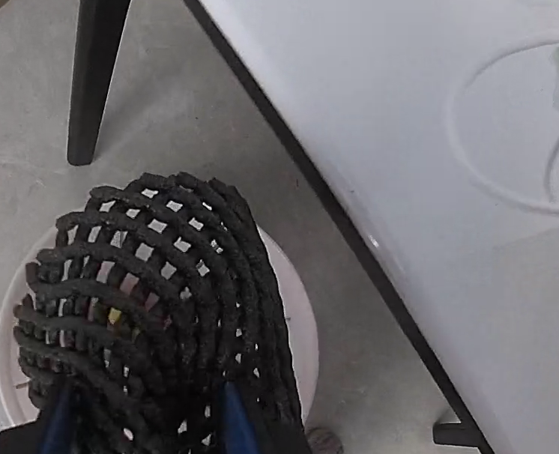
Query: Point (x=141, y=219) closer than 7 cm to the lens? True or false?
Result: false
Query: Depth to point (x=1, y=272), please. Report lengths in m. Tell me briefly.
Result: The camera sees point (x=1, y=272) at a depth of 0.745 m.
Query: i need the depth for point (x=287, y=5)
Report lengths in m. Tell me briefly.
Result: From the viewpoint of this photo, point (x=287, y=5) is 0.167 m away.
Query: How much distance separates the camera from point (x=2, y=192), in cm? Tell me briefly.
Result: The z-distance from the camera to point (x=2, y=192) is 78.6 cm.
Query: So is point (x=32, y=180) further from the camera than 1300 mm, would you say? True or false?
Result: false
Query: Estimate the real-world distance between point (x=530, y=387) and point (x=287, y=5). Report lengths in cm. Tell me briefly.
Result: The vector from point (x=530, y=387) to point (x=287, y=5) has a length of 17.9 cm.
